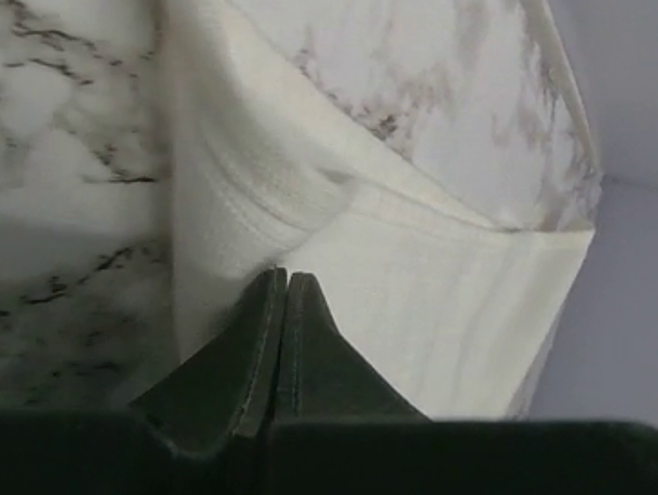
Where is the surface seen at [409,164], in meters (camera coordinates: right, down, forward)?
(0.023, -0.024, 0.207)

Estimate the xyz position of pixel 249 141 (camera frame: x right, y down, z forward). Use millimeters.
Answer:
(-14, -19, 124)

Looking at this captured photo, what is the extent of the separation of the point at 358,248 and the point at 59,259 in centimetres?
10.2

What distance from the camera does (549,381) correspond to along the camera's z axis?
71.8 cm

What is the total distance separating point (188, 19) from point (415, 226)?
135 millimetres

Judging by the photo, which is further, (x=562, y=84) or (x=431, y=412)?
(x=562, y=84)

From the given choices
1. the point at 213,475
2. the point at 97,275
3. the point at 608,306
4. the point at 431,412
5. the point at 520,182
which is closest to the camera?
the point at 213,475

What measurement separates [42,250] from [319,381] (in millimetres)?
42

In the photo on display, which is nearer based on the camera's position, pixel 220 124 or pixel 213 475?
pixel 213 475

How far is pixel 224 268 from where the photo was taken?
0.426 ft

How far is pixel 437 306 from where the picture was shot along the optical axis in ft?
0.916

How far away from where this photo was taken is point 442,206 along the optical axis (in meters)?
0.246

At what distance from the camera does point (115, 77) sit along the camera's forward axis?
3.87 inches

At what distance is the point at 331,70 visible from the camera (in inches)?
5.94

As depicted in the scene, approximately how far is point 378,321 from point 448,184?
5.6 cm

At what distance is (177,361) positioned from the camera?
13.6 centimetres

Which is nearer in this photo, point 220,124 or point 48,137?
point 48,137

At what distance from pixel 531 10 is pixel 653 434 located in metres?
0.269

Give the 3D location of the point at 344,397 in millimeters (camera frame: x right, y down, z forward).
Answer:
(2, 17, 83)

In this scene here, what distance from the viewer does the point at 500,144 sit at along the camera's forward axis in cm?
29.4

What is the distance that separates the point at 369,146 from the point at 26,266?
0.099 metres

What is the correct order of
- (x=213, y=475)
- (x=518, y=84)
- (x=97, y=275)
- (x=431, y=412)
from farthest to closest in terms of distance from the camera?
(x=431, y=412)
(x=518, y=84)
(x=97, y=275)
(x=213, y=475)

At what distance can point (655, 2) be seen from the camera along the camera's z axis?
0.938 ft
